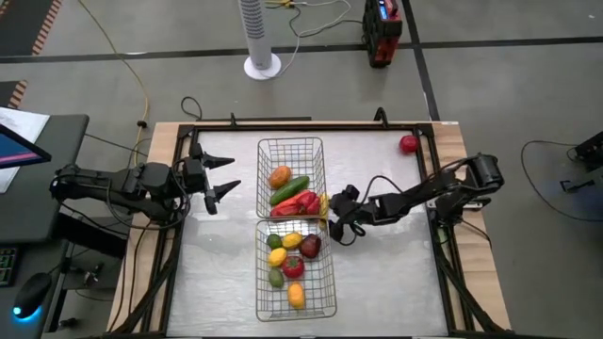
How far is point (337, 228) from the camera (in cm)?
90.9
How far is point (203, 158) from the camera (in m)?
0.78
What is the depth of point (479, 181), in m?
0.68
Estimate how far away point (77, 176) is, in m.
0.73
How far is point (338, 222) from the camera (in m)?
0.94
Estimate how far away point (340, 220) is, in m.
0.94
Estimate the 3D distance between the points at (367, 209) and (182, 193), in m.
0.48
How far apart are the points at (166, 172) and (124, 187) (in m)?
0.13
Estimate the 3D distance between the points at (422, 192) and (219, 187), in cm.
50.2
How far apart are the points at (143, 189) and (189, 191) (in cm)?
10.1
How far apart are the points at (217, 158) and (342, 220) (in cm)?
42.3
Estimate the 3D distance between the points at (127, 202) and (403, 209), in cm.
77.8
